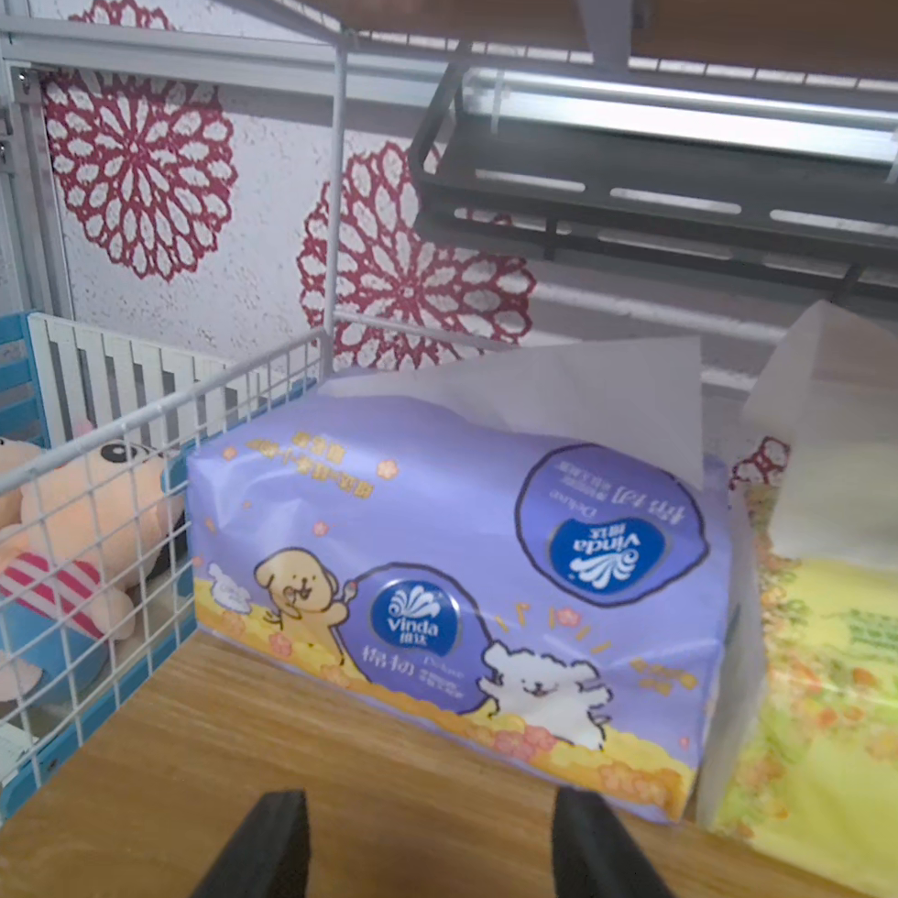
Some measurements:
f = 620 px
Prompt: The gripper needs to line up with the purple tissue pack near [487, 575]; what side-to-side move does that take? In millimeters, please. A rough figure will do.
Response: right: 13 millimetres

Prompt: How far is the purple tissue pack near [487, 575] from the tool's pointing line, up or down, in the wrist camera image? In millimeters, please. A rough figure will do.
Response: up: 4 millimetres

